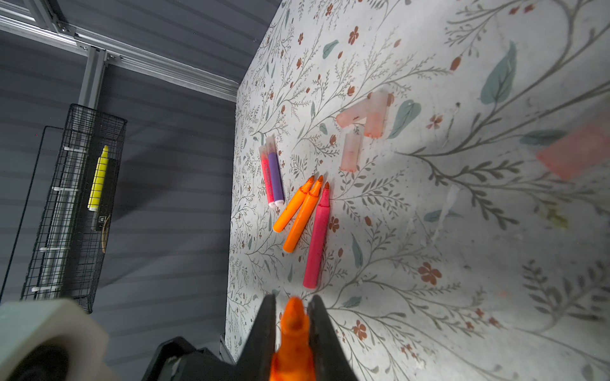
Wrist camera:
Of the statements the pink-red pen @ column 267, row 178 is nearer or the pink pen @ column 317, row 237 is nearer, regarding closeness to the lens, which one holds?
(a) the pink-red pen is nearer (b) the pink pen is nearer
b
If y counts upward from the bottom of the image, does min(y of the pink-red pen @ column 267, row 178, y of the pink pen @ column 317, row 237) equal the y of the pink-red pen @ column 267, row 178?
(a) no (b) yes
a
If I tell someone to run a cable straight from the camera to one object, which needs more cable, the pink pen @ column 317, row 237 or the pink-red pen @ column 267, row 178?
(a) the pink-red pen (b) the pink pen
a
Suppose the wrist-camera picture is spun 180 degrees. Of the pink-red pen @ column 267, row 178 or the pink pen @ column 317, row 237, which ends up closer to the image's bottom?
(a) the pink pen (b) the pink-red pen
b
